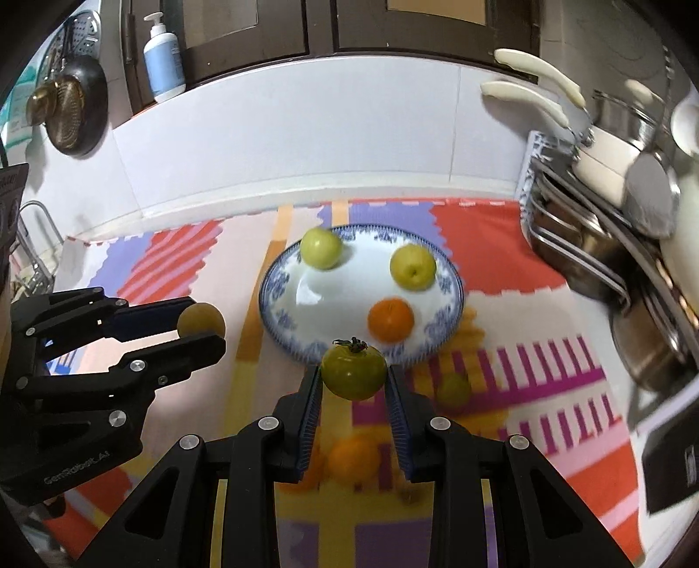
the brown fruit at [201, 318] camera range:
12.3 centimetres
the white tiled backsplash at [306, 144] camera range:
35.0 centimetres
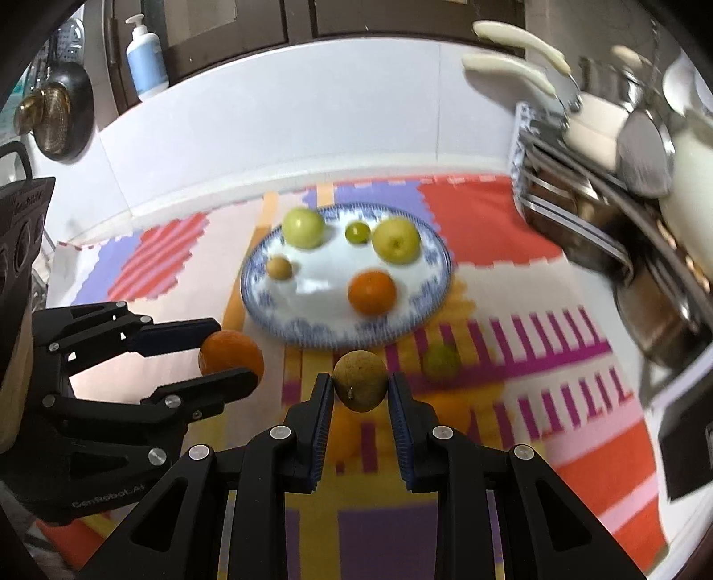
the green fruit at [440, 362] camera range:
18.9 centimetres
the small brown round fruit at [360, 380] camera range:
11.4 centimetres
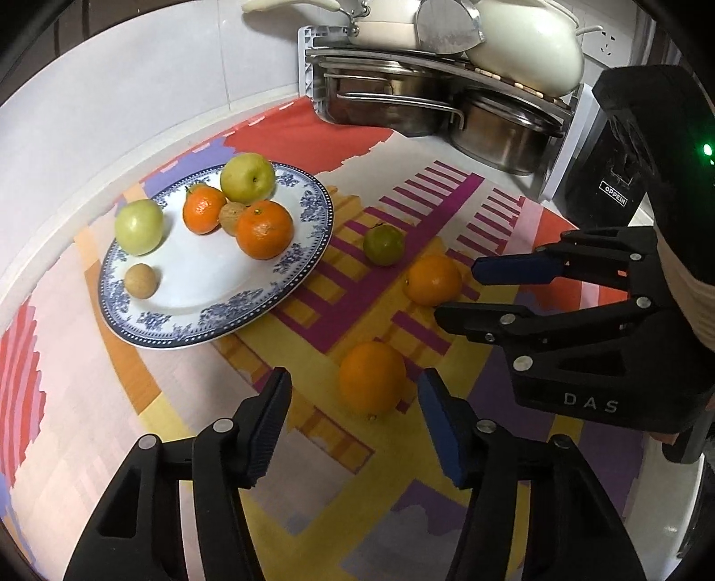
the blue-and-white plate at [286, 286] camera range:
16.4 centimetres
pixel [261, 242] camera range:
17.1 centimetres
